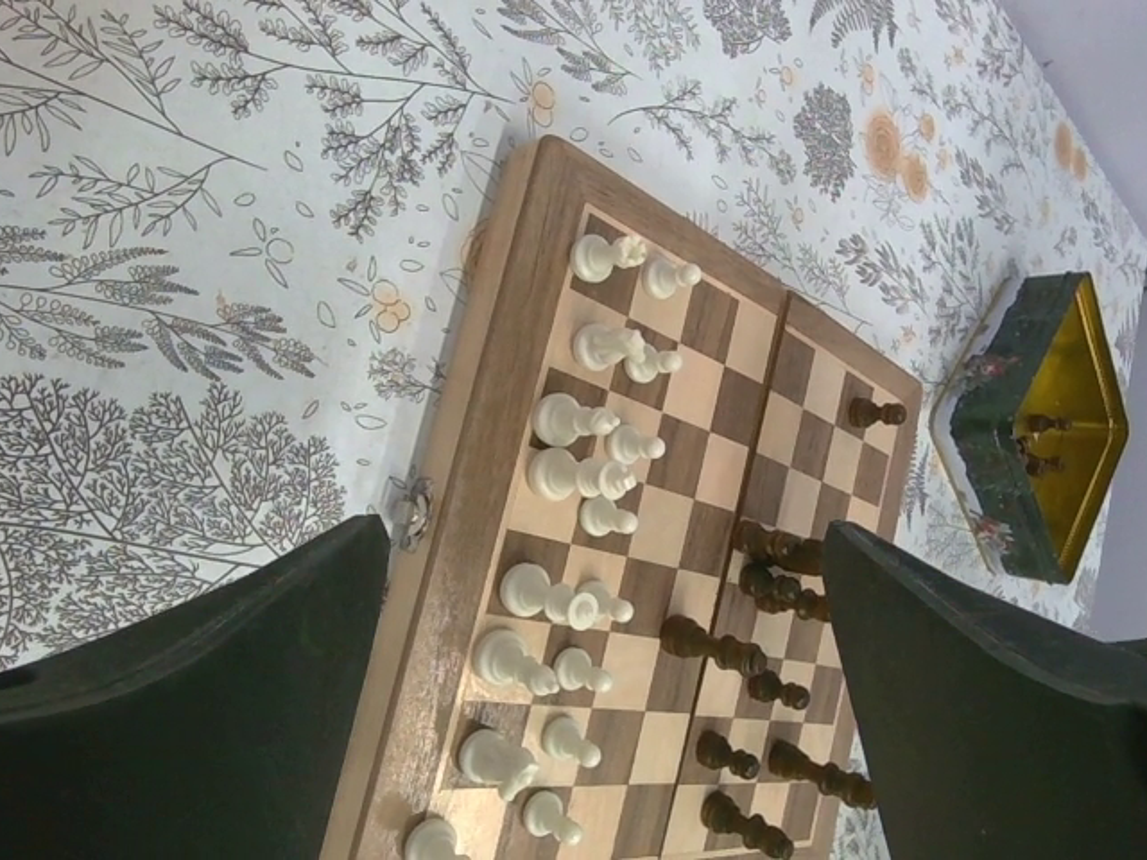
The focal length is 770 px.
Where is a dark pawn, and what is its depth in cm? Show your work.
Position in the image: (717, 753)
Opposite edges: (697, 742), (758, 773)
Size in pixels = sqrt((758 - 697)^2 + (773 - 742)^2) = 68 px
Actual size: about 3.0 cm
Distance from the camera = focal length * actual size / size in pixels = 770 * 3.0 / 68 = 34.0 cm
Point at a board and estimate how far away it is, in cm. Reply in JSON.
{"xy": [728, 321], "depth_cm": 34.4}
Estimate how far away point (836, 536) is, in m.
0.141
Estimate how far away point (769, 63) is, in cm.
39.5
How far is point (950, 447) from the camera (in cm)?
52.1
